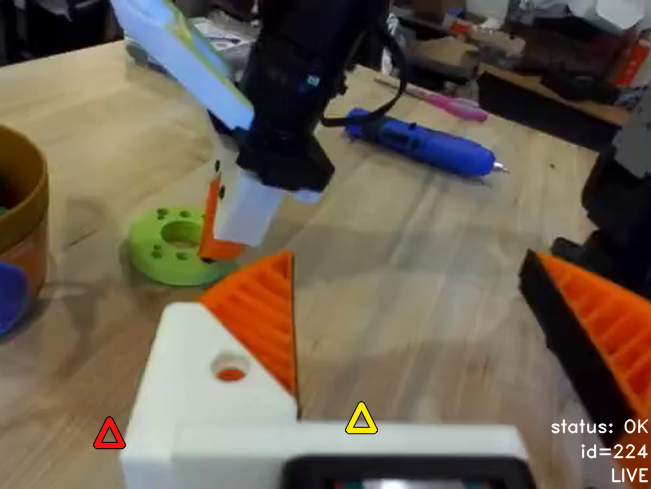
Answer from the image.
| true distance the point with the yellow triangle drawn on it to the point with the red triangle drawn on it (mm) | 158 |
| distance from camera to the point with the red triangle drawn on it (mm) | 276 |
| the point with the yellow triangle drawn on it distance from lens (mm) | 330 |
